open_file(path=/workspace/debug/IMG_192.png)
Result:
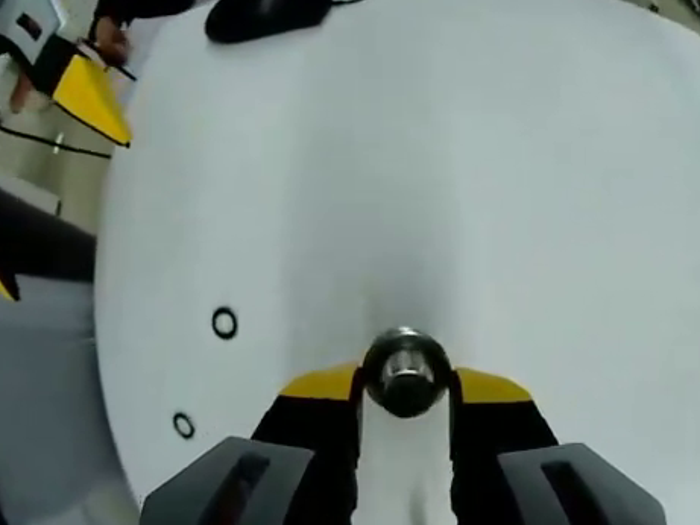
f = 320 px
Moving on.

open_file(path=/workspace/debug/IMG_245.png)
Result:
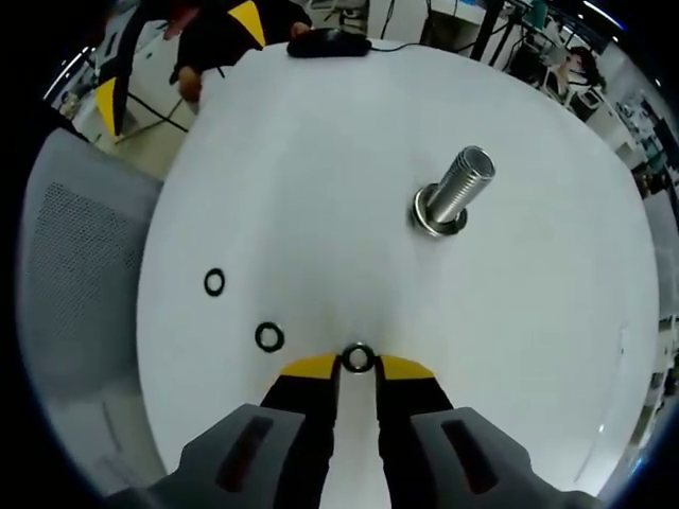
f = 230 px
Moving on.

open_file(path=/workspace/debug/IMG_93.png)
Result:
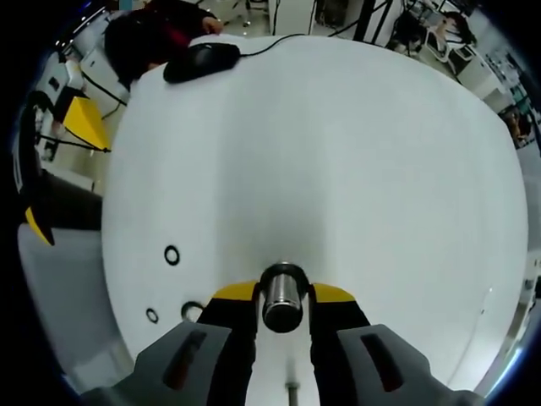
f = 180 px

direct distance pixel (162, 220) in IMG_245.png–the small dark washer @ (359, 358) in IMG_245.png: 7.6 inches
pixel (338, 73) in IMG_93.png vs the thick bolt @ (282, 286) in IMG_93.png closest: the thick bolt @ (282, 286) in IMG_93.png
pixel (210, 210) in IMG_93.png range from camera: 5.7 inches
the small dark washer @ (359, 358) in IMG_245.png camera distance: 4.8 inches
